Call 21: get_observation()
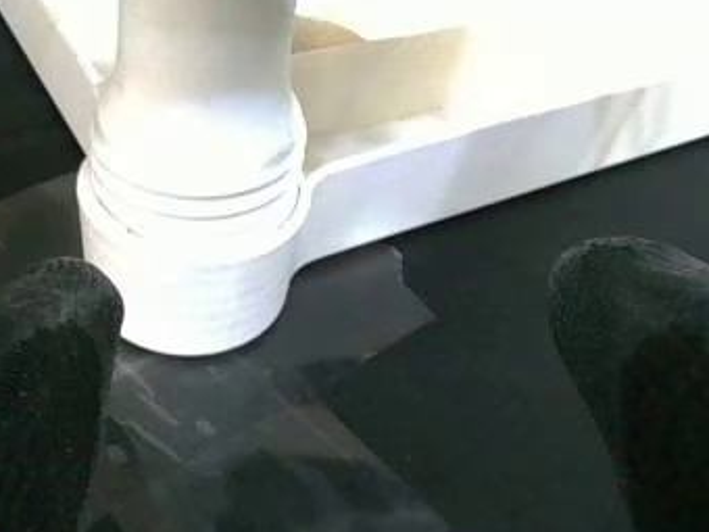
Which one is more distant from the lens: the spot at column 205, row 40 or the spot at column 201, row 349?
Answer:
spot at column 201, row 349
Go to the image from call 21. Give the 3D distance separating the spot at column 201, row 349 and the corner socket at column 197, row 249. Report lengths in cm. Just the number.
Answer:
3.2
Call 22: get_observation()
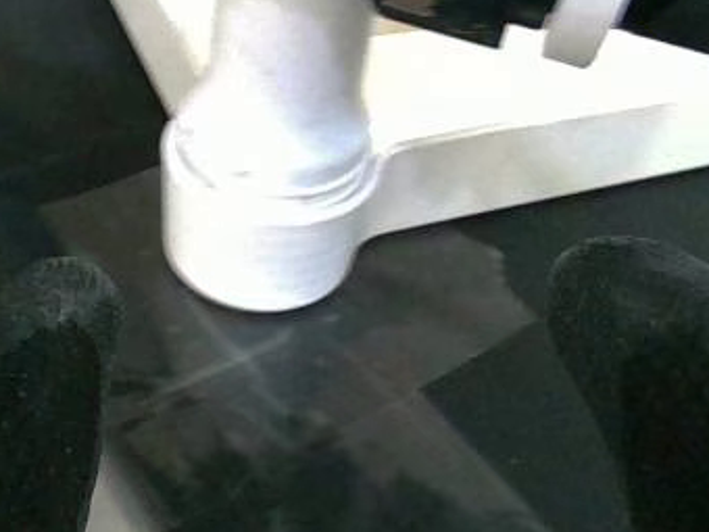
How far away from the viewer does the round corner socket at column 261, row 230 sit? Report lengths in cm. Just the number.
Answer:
19.9
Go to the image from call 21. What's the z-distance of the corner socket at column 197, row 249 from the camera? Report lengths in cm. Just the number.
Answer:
19.1
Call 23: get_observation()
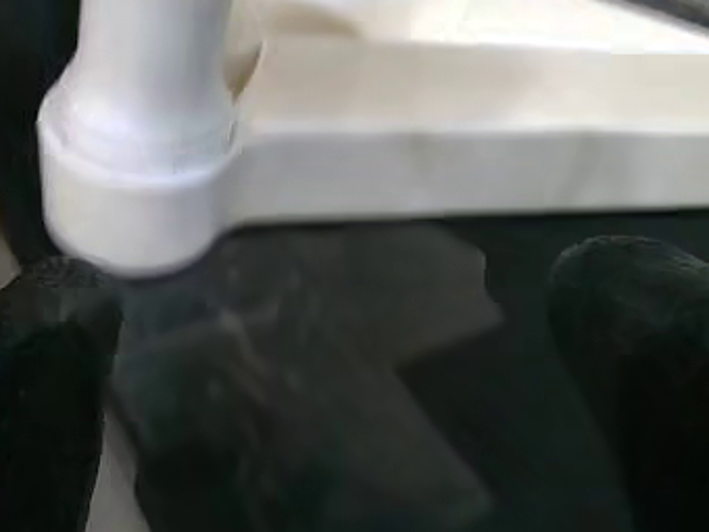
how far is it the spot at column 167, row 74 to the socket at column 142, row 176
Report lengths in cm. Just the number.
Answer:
2.8
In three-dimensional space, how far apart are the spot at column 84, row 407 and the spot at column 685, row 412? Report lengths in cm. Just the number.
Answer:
5.4
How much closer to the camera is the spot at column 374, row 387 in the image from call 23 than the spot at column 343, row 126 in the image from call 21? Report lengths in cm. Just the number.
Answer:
6.6
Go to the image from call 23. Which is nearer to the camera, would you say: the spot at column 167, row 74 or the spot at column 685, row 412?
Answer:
spot at column 685, row 412
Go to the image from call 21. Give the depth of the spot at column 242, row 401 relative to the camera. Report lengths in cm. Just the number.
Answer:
20.4
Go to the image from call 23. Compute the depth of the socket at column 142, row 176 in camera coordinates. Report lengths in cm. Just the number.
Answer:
21.1
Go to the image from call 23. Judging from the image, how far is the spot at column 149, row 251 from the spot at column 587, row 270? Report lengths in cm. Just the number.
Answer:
15.2
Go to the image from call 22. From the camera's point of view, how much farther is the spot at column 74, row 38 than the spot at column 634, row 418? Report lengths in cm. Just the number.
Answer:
20.4
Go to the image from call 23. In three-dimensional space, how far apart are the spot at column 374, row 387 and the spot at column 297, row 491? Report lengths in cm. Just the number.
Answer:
3.7
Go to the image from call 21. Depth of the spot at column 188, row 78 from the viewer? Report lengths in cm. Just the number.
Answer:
17.2
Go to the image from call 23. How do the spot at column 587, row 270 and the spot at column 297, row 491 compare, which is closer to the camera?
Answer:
spot at column 587, row 270
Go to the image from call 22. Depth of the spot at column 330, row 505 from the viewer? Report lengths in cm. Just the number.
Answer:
18.9
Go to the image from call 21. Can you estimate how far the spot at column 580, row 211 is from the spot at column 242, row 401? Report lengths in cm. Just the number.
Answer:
14.2
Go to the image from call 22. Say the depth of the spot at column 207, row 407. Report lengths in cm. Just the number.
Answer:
20.0
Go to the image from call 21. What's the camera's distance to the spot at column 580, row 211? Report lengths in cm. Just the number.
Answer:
28.9
